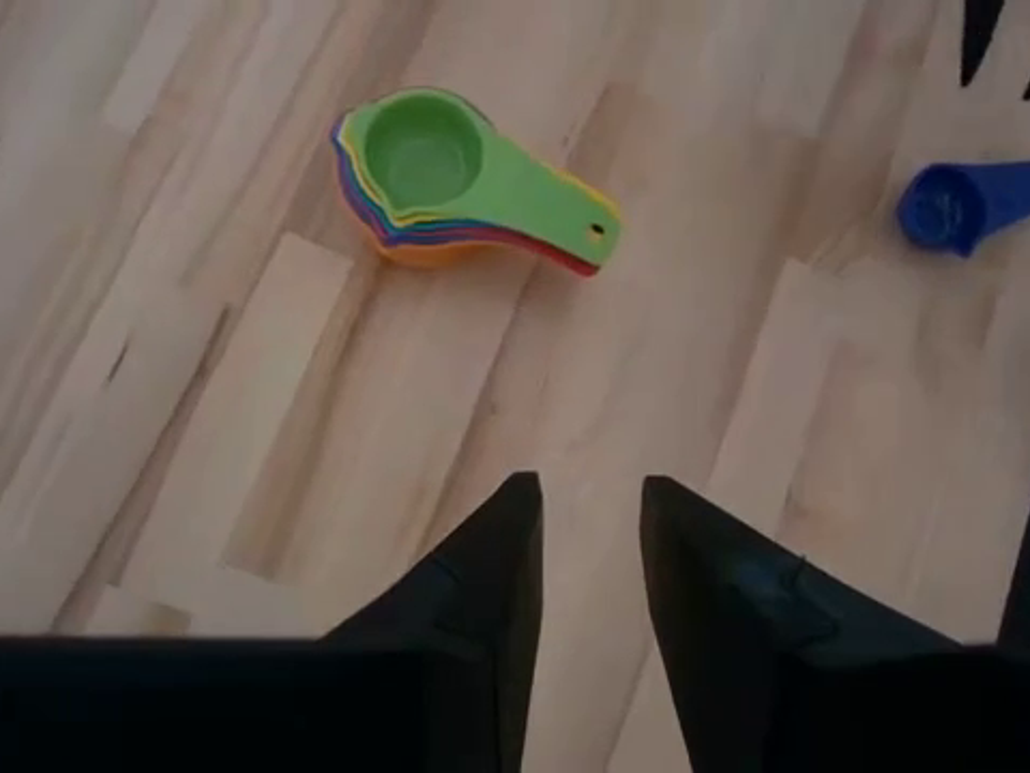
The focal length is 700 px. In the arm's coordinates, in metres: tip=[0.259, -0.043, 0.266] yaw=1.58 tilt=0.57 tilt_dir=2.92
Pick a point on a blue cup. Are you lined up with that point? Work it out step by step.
Blue cup: pixel (966, 200)
Spot straight below the gripper: (485, 532)
Error right in the picture ≈ 0.289 m
Error up in the picture ≈ 0.196 m
Picture right, in the arm's axes = (cos(yaw), sin(yaw)) = (cos(1.58), sin(1.58)) = (-0.009, 1.000)
Picture up, in the arm's axes = (-sin(yaw), cos(yaw)) = (-1.000, -0.009)
Move = error right × picture right + error up × picture up = 0.289 × (-0.009, 1.000) + 0.196 × (-1.000, -0.009) = (-0.199, 0.287) m
New position = tip + move = (0.259, -0.043) + (-0.199, 0.287) = (0.060, 0.244) m
Length of the move = √((-0.199)² + 0.287²) = 0.349 m
Lined up (within 0.02 m)? 0.349 ≥ 0.02, so no
